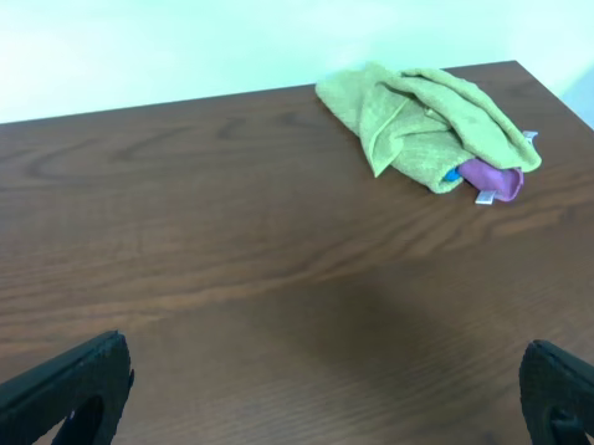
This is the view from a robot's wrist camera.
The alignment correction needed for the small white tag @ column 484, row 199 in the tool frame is 19.5 centimetres right and 10.9 centimetres down.
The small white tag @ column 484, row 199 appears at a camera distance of 49.3 centimetres.
